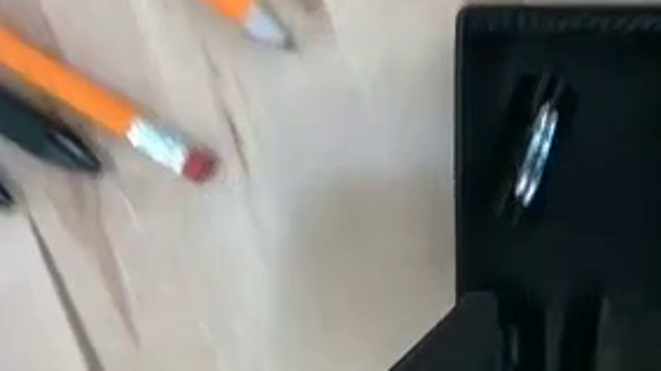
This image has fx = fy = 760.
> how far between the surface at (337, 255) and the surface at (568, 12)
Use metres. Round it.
0.08 m.
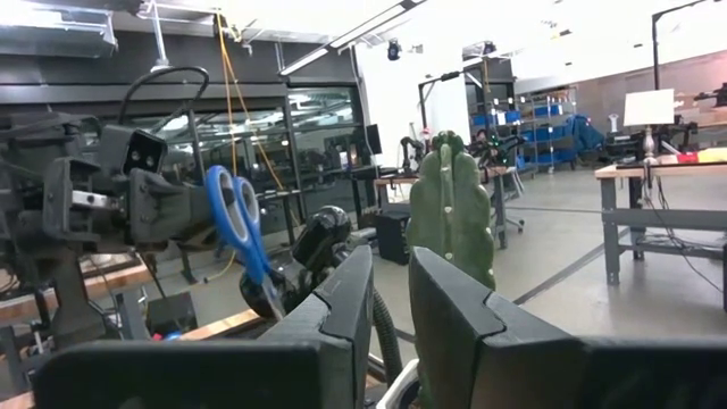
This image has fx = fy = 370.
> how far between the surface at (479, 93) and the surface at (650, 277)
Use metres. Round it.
3.37 m.
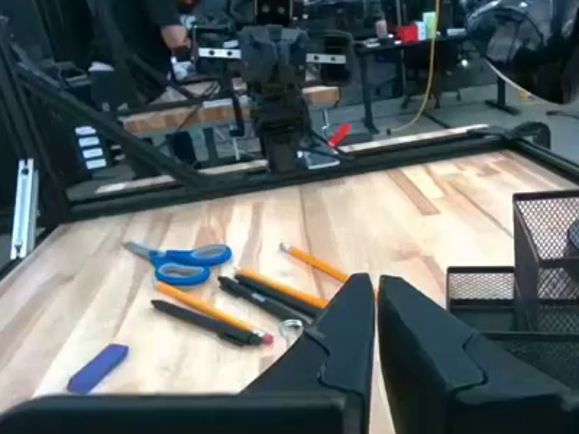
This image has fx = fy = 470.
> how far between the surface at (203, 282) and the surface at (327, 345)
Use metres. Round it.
0.45 m.
